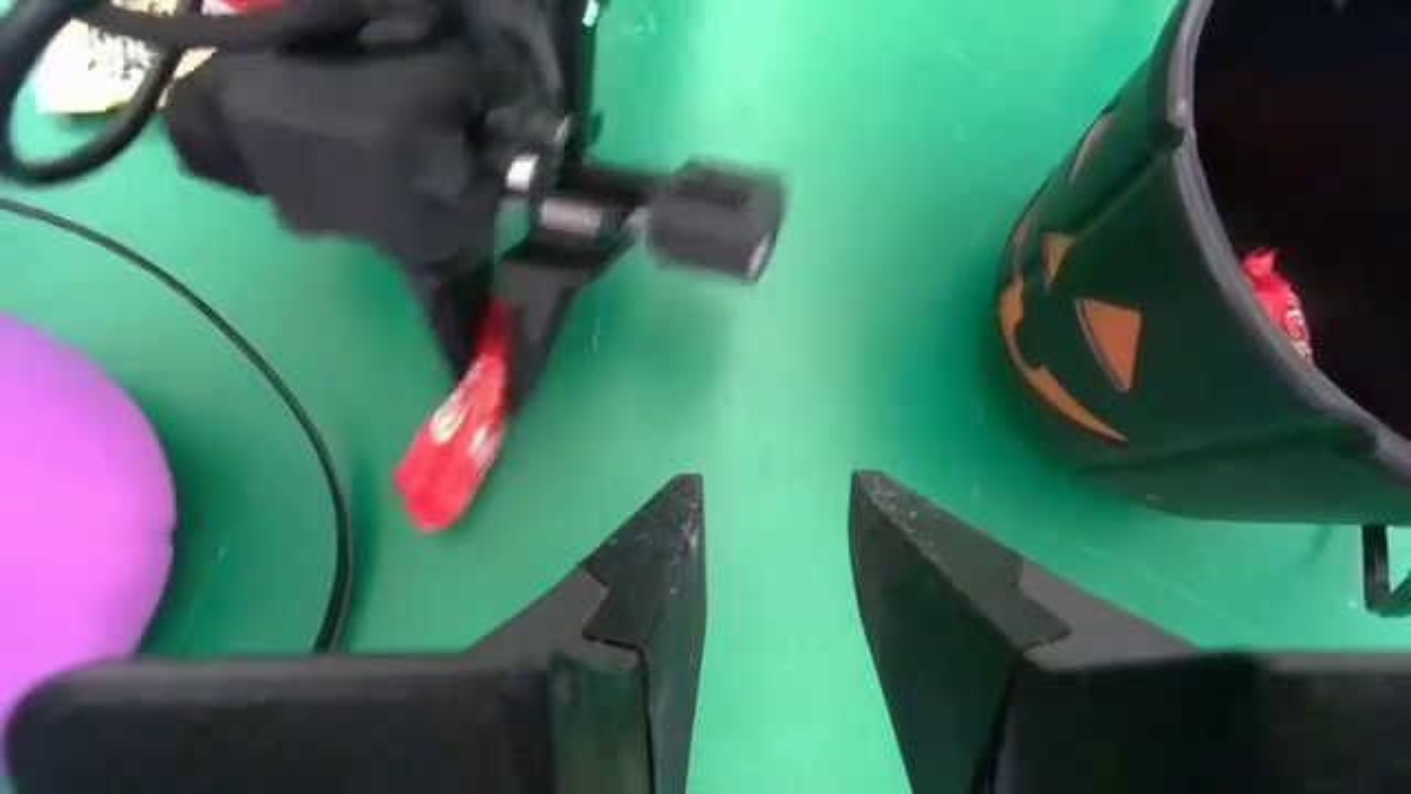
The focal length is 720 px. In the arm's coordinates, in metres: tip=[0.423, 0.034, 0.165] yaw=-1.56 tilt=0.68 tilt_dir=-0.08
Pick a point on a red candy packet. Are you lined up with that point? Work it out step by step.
Red candy packet: pixel (448, 462)
Where the gripper would land if lowered straight down: (697, 581)
Error right in the picture ≈ -0.089 m
Error up in the picture ≈ 0.037 m
Picture right, in the arm's axes = (cos(yaw), sin(yaw)) = (cos(-1.56), sin(-1.56)) = (0.011, -1.000)
Picture up, in the arm's axes = (-sin(yaw), cos(yaw)) = (1.000, 0.011)
Move = error right * picture right + error up * picture up = -0.089 * (0.011, -1.000) + 0.037 * (1.000, 0.011) = (0.036, 0.089) m
Target = tip + move = (0.423, 0.034) + (0.036, 0.089) = (0.459, 0.123) m
Length of the move = sqrt(0.036^2 + 0.089^2) = 0.096 m
Lined up (within 0.02 m)? 0.096 >= 0.02, so no
